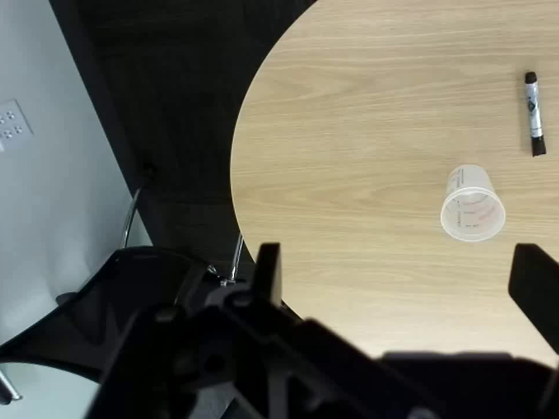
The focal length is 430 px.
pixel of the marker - <533, 110>
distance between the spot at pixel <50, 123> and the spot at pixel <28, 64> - 0.6 ft.
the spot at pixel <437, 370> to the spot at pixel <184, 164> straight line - 5.9 ft.
